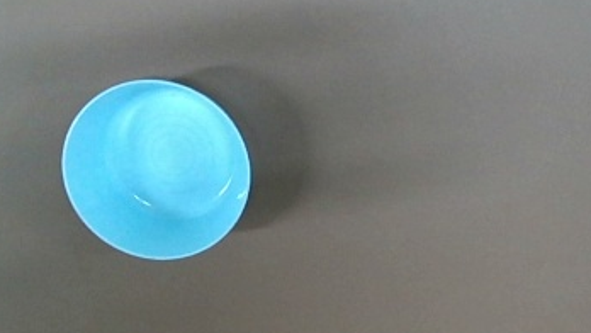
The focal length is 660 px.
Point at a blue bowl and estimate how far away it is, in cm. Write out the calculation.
Position in the image: (155, 157)
Edges: (63, 169), (250, 169)
Span in pixels = 250 − 63 = 187 px
Physical span ≈ 11.9 cm
Distance from the camera = focal length × physical span ÷ span in pixels = 660 × 11.9 ÷ 187 = 42.0 cm
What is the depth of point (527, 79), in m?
0.452
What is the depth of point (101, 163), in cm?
44.4
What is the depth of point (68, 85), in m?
0.451
